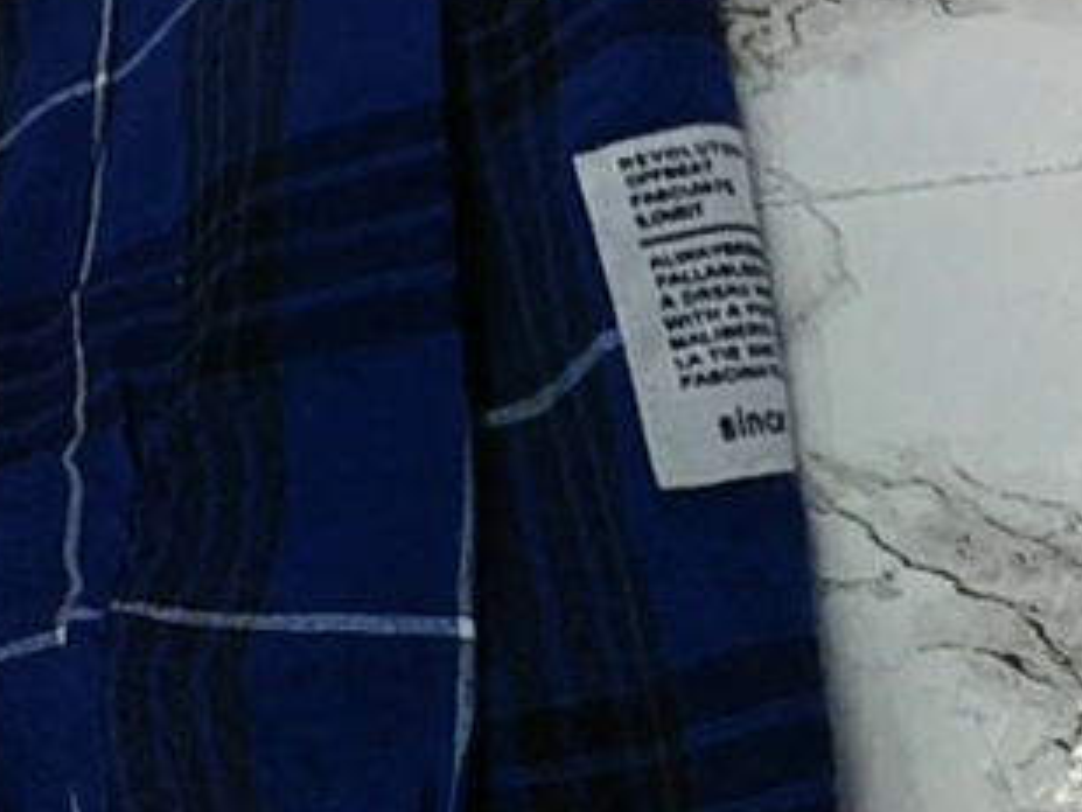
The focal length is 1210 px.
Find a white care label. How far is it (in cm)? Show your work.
Location: (670, 197)
Edge pixels: (655, 133), (732, 478)
Size in the image = √((732 − 655)² + (478 − 133)²) = 353 px
Actual size ≈ 4.9 cm
Depth = focal length × actual size / size in the image = 1210 × 4.9 / 353 = 16.8 cm
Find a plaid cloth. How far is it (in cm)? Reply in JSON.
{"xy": [288, 652], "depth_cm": 17.8}
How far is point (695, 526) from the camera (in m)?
0.156
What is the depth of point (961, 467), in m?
0.154
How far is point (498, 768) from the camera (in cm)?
16.9
